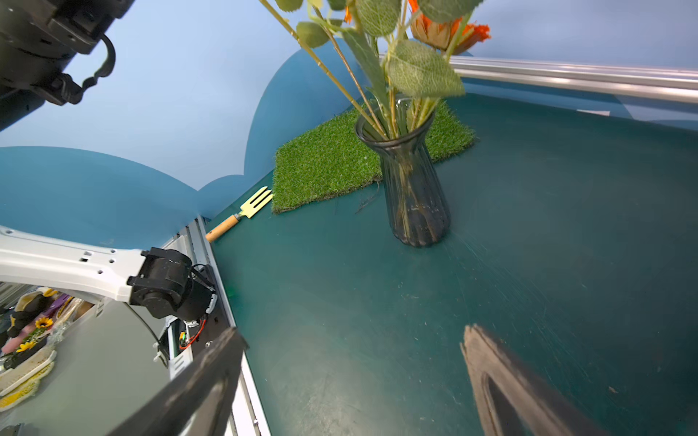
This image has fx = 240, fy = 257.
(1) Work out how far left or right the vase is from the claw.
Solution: 96mm right
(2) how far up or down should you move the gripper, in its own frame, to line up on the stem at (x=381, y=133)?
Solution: 28mm up
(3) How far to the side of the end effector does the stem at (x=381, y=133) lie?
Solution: 41mm right
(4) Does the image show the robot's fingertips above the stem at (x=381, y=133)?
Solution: No
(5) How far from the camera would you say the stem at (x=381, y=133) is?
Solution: Around 318mm
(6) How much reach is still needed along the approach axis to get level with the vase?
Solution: Around 264mm
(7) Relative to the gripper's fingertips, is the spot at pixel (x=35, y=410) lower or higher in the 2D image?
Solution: Lower
